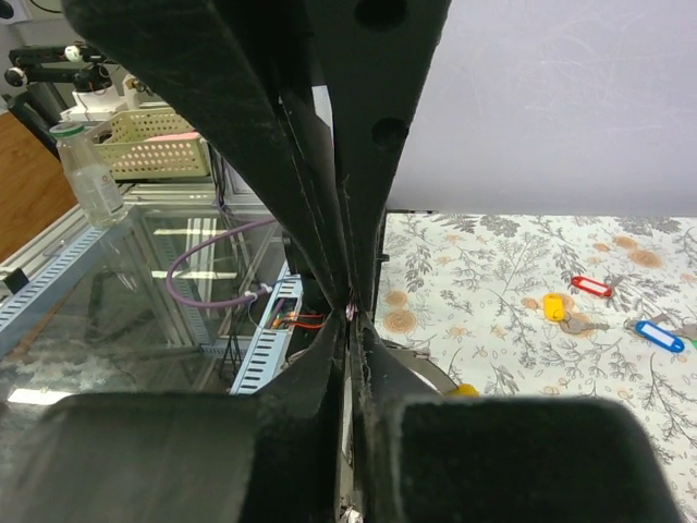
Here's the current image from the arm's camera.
Between the point at (662,428) and the point at (108,276), the one that comes first in depth is the point at (662,428).
The point at (145,360) lies at roughly 49.0cm from the camera.
The distance from the camera to the point at (426,96) is 66.1cm.
The point at (145,360) and the point at (108,276) sit about 21.7cm from each other.
